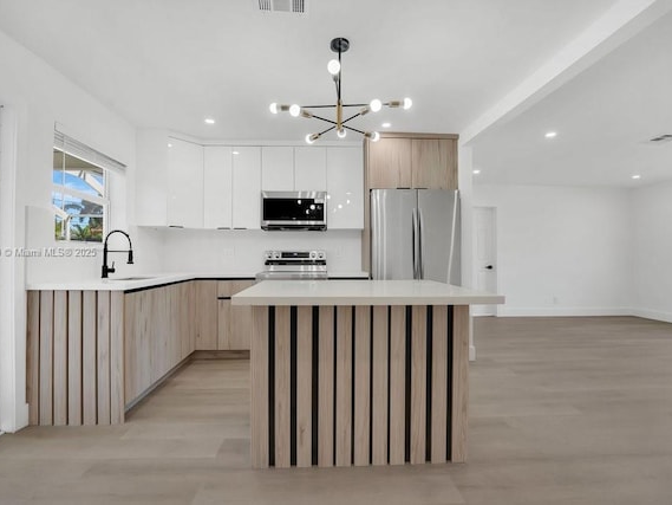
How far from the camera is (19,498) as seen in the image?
157 cm

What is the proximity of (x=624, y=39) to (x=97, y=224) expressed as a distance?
4124 mm

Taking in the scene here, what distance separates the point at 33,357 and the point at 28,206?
0.99 metres

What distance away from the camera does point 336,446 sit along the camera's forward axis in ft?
6.13

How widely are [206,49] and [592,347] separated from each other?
519 centimetres

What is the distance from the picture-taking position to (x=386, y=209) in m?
3.64

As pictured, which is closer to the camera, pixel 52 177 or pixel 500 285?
pixel 52 177

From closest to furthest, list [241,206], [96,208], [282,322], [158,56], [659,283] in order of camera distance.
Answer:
[282,322] → [158,56] → [96,208] → [241,206] → [659,283]

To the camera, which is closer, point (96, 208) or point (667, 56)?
point (667, 56)

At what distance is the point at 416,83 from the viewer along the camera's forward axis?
107 inches

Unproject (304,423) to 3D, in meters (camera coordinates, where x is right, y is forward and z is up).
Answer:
(-0.17, 1.85, -0.90)

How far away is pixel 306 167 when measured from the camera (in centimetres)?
403

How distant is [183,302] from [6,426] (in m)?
1.53

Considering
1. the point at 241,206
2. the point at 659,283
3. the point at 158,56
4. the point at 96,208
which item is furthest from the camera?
the point at 659,283

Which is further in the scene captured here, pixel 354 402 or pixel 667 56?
pixel 667 56

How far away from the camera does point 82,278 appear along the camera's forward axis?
2825mm

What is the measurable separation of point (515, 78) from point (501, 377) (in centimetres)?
252

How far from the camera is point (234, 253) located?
429cm

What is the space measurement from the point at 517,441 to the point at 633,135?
3738 mm

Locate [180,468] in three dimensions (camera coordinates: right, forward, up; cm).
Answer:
(-82, 182, -113)

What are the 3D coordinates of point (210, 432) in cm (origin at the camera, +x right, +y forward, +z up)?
(-79, 221, -113)

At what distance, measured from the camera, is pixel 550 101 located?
306 cm

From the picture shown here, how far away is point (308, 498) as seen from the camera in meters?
1.61
